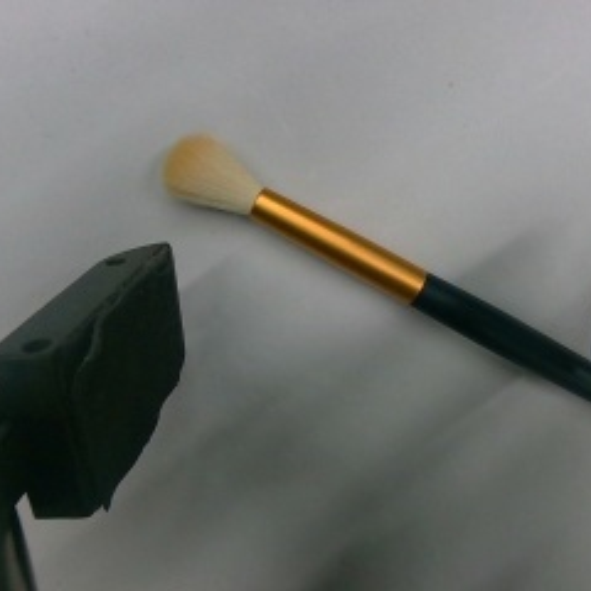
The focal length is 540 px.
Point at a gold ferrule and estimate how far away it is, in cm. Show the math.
Location: (323, 237)
Opposite edges: (256, 200), (420, 289)
Size in the image = sqrt((420 - 256)^2 + (289 - 200)^2) = 187 px
Physical size ≈ 3.6 cm
Depth = focal length * physical size / size in the image = 540 * 3.6 / 187 = 10.4 cm
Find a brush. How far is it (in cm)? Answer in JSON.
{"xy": [208, 178], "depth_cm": 10.0}
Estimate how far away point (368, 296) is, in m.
0.111
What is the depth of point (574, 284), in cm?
11.4
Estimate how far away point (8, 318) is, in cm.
10.6
